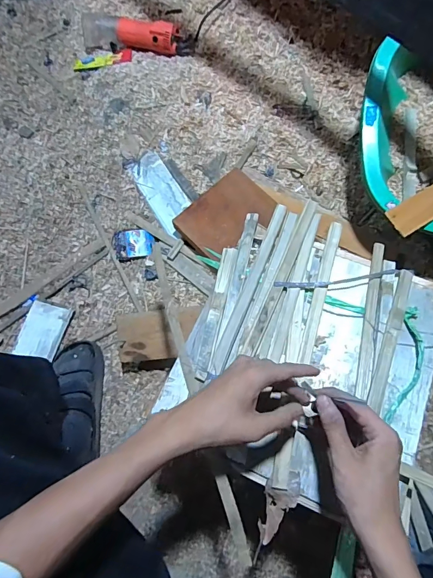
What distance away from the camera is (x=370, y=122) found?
2.286 feet

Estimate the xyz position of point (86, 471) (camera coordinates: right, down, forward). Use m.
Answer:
(-0.109, 0.153, 0.323)

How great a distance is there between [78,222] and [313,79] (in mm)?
685

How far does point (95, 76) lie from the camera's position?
1.069 metres

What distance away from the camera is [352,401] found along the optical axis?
37.5 centimetres

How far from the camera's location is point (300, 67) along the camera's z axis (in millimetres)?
943

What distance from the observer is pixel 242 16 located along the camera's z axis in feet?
3.303

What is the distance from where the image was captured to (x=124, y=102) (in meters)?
1.010

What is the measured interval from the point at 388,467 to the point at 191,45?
1138 millimetres

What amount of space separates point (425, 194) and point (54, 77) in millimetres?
1047

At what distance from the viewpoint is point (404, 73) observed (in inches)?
30.14

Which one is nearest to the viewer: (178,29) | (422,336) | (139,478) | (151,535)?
(139,478)

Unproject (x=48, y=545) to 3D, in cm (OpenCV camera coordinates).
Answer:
(-12.7, 19.4, 29.4)

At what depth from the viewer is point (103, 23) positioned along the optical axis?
3.512 feet

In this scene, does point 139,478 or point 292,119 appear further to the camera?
point 292,119

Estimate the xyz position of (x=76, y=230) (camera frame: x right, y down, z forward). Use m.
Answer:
(-0.335, -0.142, 0.923)

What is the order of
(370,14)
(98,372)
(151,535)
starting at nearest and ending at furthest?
(370,14), (151,535), (98,372)

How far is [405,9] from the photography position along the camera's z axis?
20.74 inches

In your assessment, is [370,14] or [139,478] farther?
[370,14]

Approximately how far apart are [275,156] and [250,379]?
703 millimetres

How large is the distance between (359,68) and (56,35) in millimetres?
908

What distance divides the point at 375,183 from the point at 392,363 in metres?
0.374
